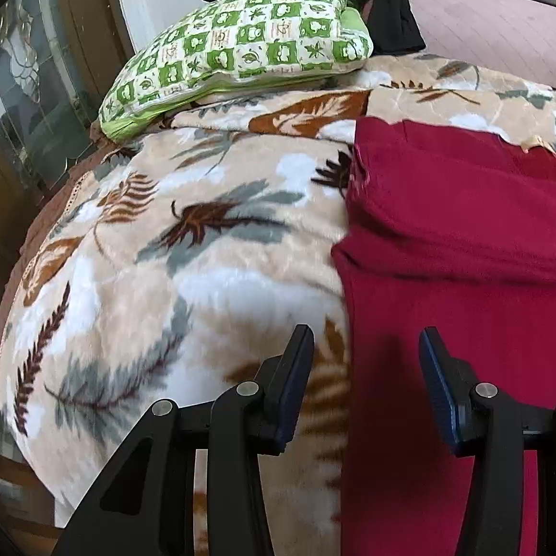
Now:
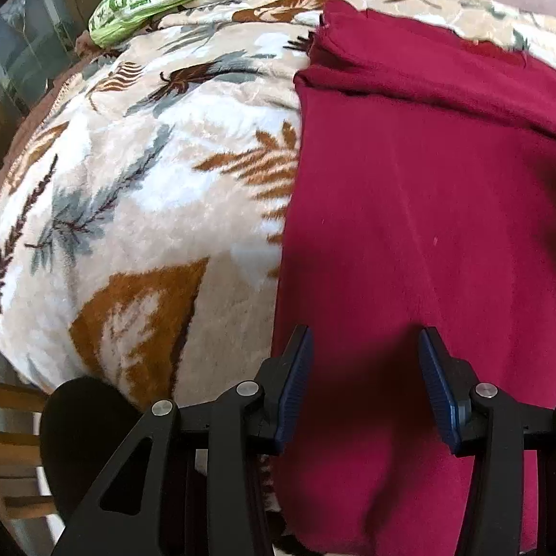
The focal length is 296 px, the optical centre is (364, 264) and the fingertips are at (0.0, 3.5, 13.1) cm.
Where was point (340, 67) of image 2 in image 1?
[390, 238]
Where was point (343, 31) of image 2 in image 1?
[387, 179]
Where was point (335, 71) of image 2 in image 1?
[384, 243]
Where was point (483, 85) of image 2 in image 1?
[549, 234]
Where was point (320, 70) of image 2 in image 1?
[365, 246]
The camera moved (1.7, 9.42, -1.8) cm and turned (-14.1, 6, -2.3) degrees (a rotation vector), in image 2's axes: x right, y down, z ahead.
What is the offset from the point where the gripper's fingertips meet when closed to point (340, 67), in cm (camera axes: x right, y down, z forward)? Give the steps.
In image 1: (390, 238)
Lens distortion: too large to triangulate
Estimated depth ≈ 19.0 cm
Right of the camera ≈ -1.8 cm
Down from the camera ≈ -15.1 cm
Offset = (right, down, depth) - fingertips = (-1.8, -15.1, 19.0) - (0.0, 3.5, 13.1) = (-1.8, -18.6, 5.9) cm
Between the fingers? no
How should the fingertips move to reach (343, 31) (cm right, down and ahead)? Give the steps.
In image 1: (387, 179)
Lens distortion: too large to triangulate
Estimated depth ≈ 18.9 cm
Right of the camera ≈ -1.8 cm
Down from the camera ≈ -19.3 cm
Offset = (right, down, depth) - fingertips = (-1.8, -19.3, 18.9) - (0.0, 3.5, 13.1) = (-1.8, -22.8, 5.8) cm
Between the fingers? no
